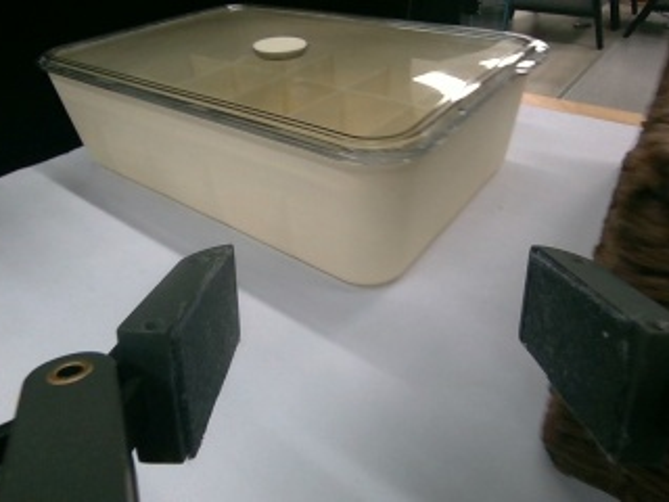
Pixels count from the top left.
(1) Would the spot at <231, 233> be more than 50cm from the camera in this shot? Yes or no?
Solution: No.
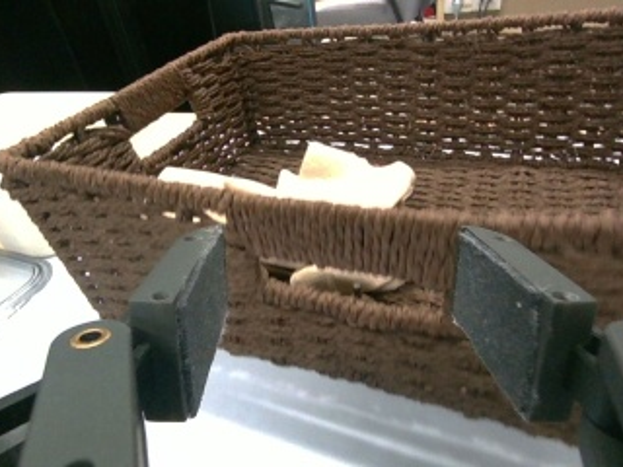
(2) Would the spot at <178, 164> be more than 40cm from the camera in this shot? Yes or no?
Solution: No.
